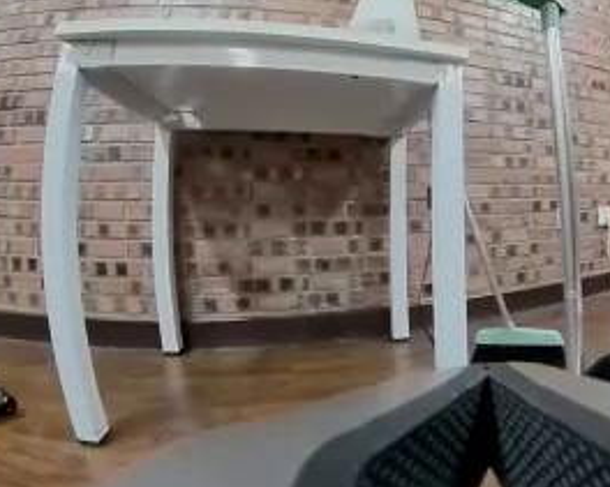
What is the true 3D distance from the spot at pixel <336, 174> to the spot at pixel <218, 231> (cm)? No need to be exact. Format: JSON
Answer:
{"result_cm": 42}
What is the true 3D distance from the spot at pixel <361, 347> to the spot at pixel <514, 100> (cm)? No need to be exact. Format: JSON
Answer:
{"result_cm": 109}
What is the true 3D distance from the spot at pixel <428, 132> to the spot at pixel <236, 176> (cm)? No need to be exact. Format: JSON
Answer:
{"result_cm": 67}
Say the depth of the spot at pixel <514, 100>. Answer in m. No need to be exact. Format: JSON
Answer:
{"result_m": 1.11}
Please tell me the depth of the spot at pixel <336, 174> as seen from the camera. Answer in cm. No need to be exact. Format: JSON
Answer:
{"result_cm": 116}
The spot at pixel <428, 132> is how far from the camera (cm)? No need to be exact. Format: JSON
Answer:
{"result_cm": 114}
